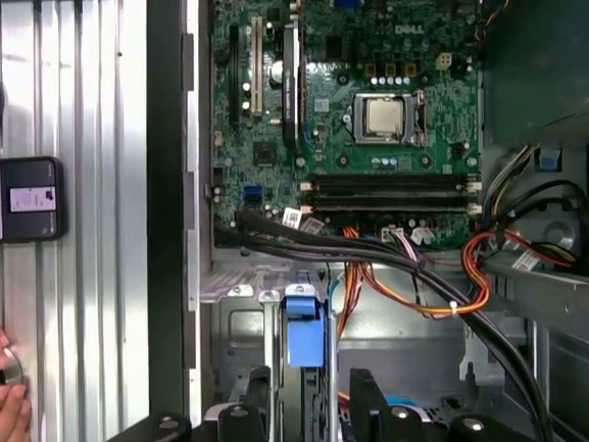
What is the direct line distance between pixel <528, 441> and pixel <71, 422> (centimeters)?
42.3 centimeters
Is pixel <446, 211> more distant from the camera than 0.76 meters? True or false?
false
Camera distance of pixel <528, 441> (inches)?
Close to 3.8 inches.
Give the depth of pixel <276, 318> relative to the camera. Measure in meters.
Estimated at 0.232 meters.
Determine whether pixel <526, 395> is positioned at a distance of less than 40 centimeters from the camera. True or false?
true
